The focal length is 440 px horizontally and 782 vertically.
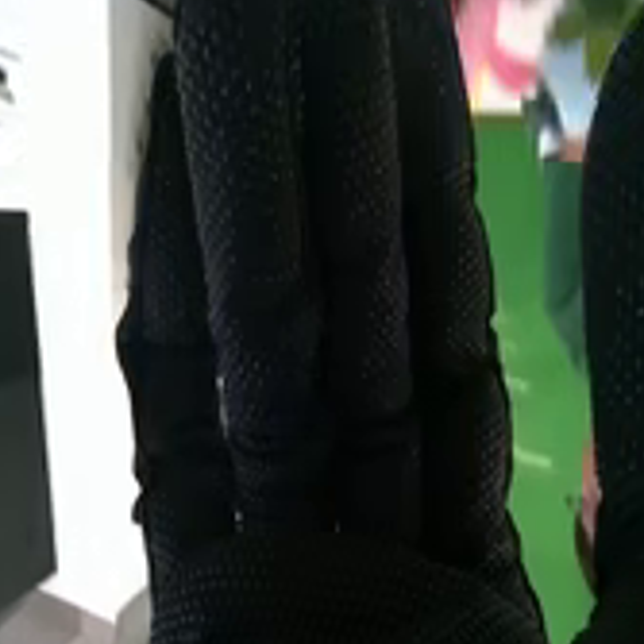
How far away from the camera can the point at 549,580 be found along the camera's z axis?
108.0cm

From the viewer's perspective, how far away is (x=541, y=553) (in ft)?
3.562

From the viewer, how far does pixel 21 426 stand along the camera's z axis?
575 millimetres

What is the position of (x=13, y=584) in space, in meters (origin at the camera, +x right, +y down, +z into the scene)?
(-0.394, 0.189, 0.564)

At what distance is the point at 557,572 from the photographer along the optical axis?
1066mm

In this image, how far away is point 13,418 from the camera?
22.31 inches

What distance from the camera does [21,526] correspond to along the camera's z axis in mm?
574

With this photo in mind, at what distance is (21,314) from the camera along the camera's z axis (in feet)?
1.895

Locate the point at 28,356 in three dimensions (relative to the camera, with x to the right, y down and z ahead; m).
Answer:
(-0.385, 0.026, 0.585)

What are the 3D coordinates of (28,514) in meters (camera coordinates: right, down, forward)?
(-0.387, 0.144, 0.583)

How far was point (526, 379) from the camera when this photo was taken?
42.04 inches

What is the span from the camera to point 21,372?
0.575 meters
